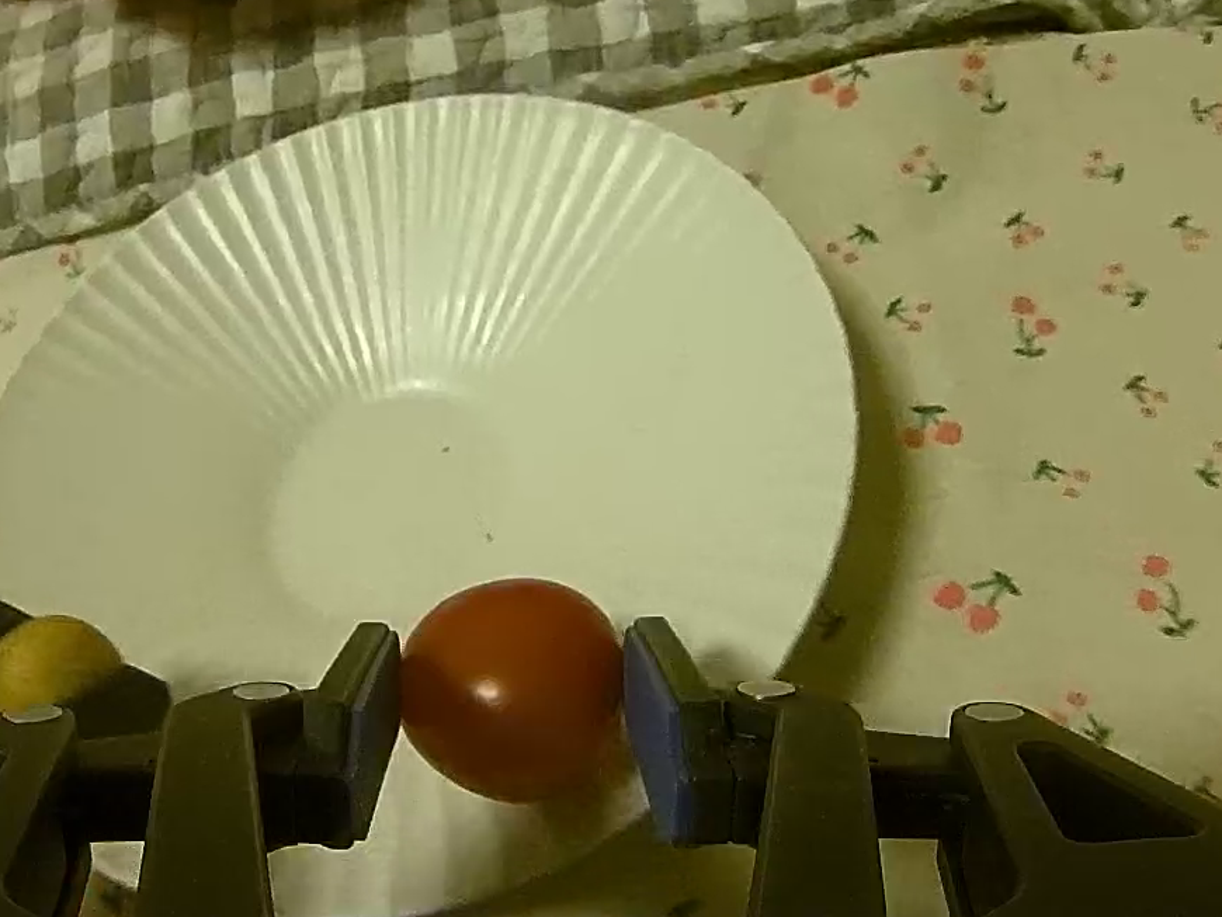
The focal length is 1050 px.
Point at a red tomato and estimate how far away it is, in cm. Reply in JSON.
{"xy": [511, 687], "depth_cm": 13.3}
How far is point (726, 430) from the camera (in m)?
0.211
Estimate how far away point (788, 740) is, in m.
0.087
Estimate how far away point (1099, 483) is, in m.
0.206
